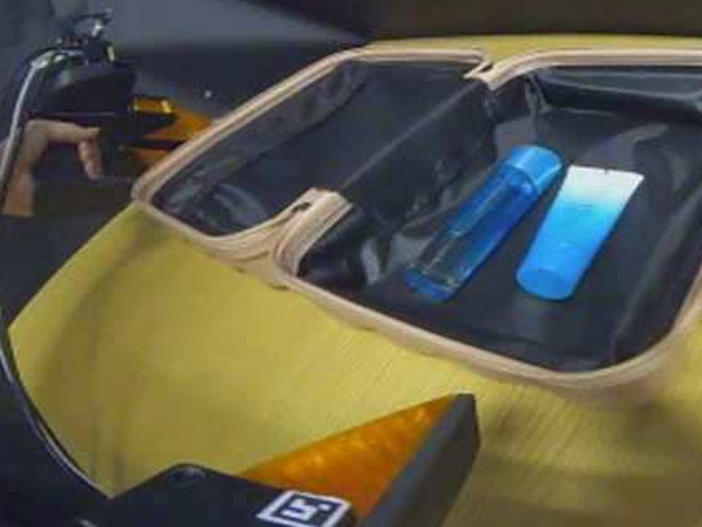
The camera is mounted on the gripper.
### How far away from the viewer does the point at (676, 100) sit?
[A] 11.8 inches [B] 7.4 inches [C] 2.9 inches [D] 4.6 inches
A

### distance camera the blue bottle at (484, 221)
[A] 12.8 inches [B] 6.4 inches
A

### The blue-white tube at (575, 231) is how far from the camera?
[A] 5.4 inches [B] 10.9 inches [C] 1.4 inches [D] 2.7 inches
B

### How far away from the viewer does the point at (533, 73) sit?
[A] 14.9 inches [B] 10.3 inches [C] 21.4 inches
A

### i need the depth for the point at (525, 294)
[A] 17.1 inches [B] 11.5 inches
B

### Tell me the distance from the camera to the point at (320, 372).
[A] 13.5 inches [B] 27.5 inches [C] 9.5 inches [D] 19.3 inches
A

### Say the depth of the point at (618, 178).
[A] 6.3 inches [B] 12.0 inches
B

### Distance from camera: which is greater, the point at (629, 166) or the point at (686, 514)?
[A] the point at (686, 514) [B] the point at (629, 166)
B

